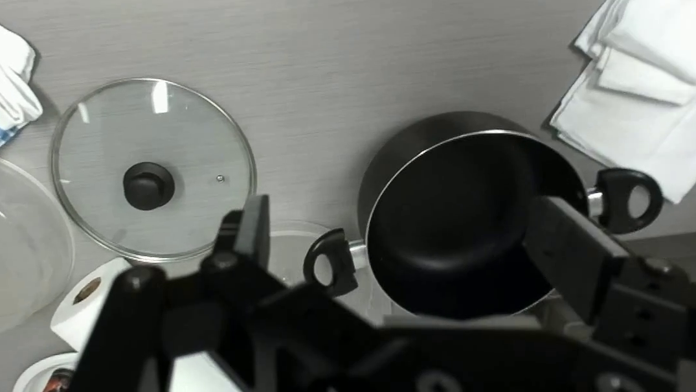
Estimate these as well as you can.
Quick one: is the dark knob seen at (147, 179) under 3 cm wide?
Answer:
no
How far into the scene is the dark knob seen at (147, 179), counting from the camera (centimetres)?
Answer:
approximately 52.9 cm
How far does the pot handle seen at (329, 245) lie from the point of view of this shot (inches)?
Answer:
approximately 20.2 in
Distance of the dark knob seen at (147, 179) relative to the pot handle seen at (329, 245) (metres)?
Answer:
approximately 0.214 m
